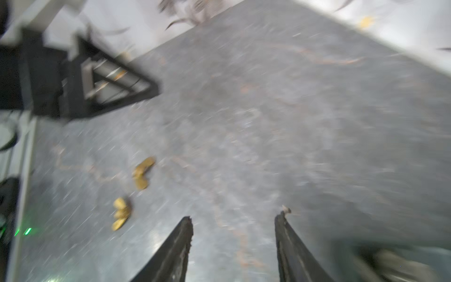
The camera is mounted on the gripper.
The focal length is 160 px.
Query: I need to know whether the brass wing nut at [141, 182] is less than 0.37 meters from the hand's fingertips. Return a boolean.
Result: true
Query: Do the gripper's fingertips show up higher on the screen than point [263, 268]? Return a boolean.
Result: true
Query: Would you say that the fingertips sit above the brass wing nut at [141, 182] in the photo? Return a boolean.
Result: false
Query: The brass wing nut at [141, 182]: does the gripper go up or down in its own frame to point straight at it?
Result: down
